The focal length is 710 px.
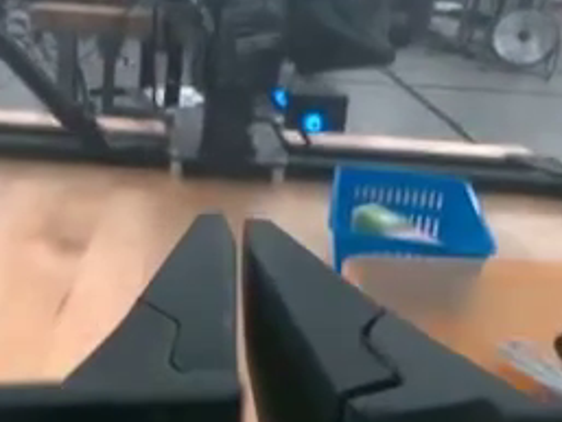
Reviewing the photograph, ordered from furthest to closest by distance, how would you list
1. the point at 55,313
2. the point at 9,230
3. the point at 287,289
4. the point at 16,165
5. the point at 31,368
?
the point at 16,165 > the point at 9,230 > the point at 55,313 > the point at 31,368 > the point at 287,289

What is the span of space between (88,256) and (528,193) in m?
0.49

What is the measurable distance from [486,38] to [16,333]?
4.57 m

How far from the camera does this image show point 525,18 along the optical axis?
4.56 metres

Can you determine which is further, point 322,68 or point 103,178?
point 103,178

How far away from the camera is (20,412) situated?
0.113 feet

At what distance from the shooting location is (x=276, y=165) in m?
0.74

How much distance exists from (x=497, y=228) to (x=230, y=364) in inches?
26.48

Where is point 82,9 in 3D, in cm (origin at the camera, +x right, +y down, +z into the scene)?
(-54.8, -55.3, 186.7)

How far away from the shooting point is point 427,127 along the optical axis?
3600 millimetres

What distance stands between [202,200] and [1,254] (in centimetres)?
20.8

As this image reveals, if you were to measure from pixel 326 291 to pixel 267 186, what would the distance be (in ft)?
2.14

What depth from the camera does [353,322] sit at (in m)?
0.08

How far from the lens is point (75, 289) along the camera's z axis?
0.50m

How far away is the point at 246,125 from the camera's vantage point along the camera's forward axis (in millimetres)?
750

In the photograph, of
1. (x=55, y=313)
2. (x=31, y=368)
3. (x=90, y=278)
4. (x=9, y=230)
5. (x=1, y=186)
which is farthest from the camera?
(x=1, y=186)

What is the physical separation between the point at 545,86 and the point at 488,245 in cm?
444.4

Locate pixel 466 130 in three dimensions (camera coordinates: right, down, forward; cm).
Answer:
(92.5, -41.8, 374.9)

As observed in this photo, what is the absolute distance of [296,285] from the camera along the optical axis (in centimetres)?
8.6

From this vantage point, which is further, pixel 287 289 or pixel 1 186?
pixel 1 186

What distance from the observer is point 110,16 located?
6.112 ft

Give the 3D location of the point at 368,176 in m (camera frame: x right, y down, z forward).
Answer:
(0.074, -0.032, 0.645)

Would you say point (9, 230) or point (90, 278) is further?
point (9, 230)
